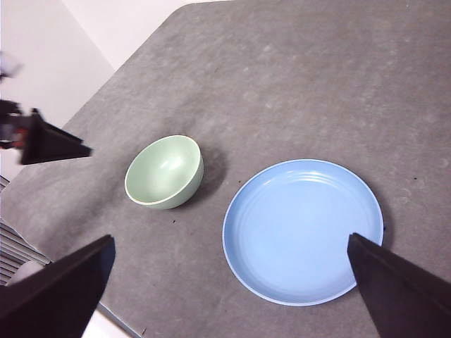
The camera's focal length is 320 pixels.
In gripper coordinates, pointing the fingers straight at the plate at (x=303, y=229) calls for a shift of 0.094 meters to the right and 0.154 meters down.
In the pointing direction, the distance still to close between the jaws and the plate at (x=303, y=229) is 0.254 meters.
